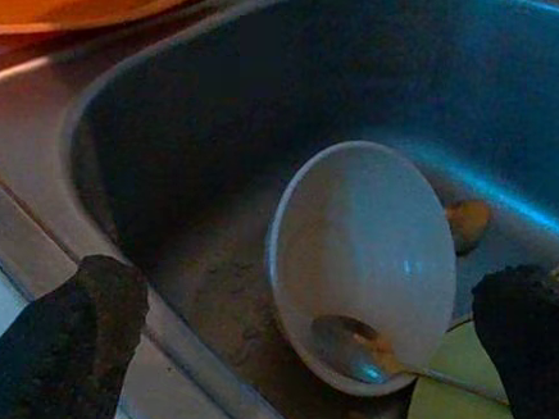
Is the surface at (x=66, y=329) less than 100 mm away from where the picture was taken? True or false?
True
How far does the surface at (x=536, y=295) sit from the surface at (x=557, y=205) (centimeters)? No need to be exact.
39 cm
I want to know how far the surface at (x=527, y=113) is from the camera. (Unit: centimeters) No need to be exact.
41 cm
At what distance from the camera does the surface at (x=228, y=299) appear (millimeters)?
382 mm
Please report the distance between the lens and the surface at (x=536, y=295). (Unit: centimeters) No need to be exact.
8 cm
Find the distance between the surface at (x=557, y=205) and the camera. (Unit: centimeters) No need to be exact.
43 cm
